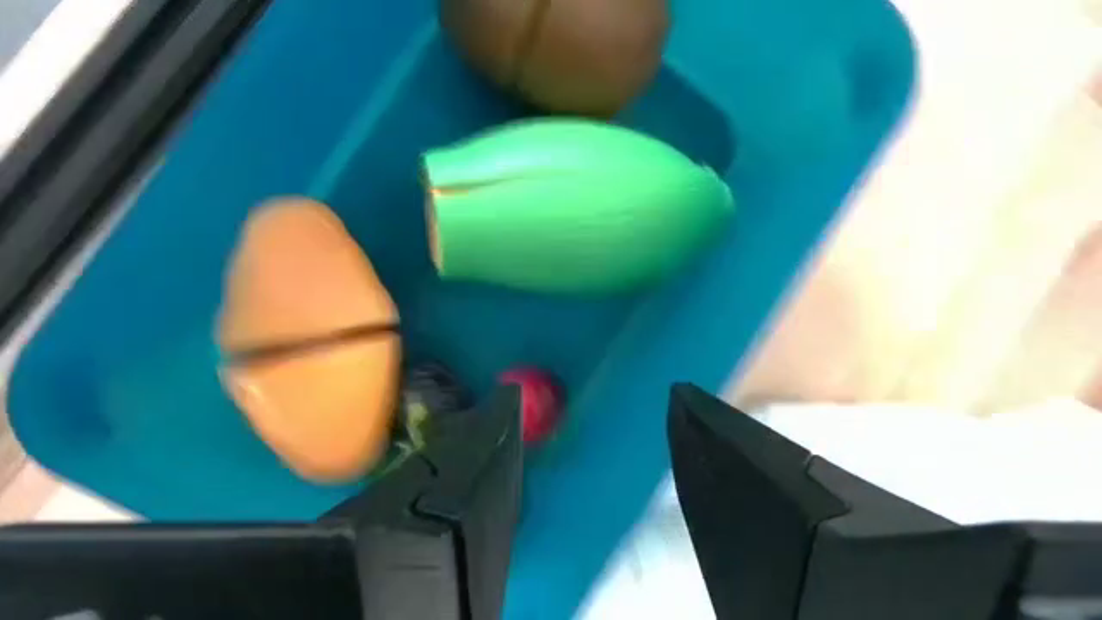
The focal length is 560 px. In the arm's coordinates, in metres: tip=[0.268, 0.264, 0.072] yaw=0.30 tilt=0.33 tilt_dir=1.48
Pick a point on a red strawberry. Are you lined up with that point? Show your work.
Red strawberry: pixel (538, 400)
Going straight down, the gripper lands at: (554, 359)
Error right in the image ≈ -0.007 m
Error up in the image ≈ -0.010 m
Image right, in the arm's axes = (cos(yaw), sin(yaw)) = (cos(0.30), sin(0.30)) = (0.955, 0.296)
Image up, in the arm's axes = (-sin(yaw), cos(yaw)) = (-0.296, 0.955)
Move = error right · image right + error up · image up = -0.007 · (0.955, 0.296) + (-0.010) · (-0.296, 0.955) = (-0.004, -0.012) m
Target = tip + move = (0.268, 0.264) + (-0.004, -0.012) = (0.264, 0.252) m
Length of the move = √((-0.004)² + (-0.012)²) = 0.013 m
Lined up (within 0.02 m)? 0.013 < 0.02, so yes
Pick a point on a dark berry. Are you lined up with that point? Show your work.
Dark berry: pixel (422, 396)
Going straight down, the gripper lands at: (554, 359)
Error right in the image ≈ -0.042 m
Error up in the image ≈ -0.007 m
Image right, in the arm's axes = (cos(yaw), sin(yaw)) = (cos(0.30), sin(0.30)) = (0.955, 0.296)
Image up, in the arm's axes = (-sin(yaw), cos(yaw)) = (-0.296, 0.955)
Move = error right · image right + error up · image up = -0.042 · (0.955, 0.296) + (-0.007) · (-0.296, 0.955) = (-0.038, -0.019) m
Target = tip + move = (0.268, 0.264) + (-0.038, -0.019) = (0.230, 0.245) m
Length of the move = √((-0.038)² + (-0.019)²) = 0.042 m
Lined up (within 0.02 m)? 0.042 ≥ 0.02, so no
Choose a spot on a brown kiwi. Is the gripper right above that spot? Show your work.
Brown kiwi: pixel (551, 42)
Going straight down, the gripper lands at: (554, 359)
Error right in the image ≈ -0.007 m
Error up in the image ≈ 0.087 m
Image right, in the arm's axes = (cos(yaw), sin(yaw)) = (cos(0.30), sin(0.30)) = (0.955, 0.296)
Image up, in the arm's axes = (-sin(yaw), cos(yaw)) = (-0.296, 0.955)
Move = error right · image right + error up · image up = -0.007 · (0.955, 0.296) + 0.087 · (-0.296, 0.955) = (-0.032, 0.081) m
Target = tip + move = (0.268, 0.264) + (-0.032, 0.081) = (0.236, 0.345) m
Length of the move = √((-0.032)² + 0.081²) = 0.087 m
Lined up (within 0.02 m)? 0.087 ≥ 0.02, so no
